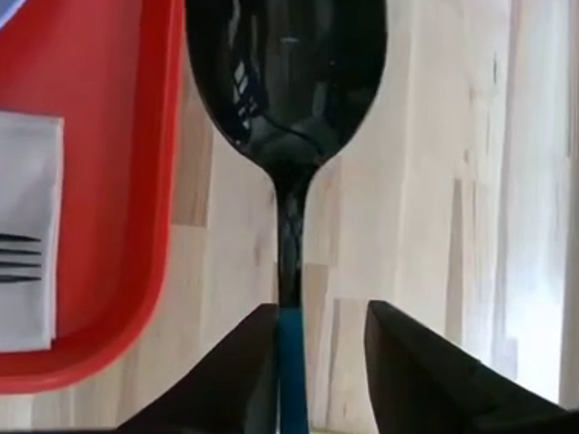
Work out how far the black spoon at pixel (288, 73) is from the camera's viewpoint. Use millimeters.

102 mm

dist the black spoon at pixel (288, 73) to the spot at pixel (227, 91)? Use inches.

0.5 in

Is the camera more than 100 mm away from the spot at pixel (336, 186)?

Yes

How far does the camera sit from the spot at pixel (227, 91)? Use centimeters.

10.6 cm

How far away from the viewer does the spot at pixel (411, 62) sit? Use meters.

0.356 m

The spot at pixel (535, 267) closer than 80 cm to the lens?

Yes

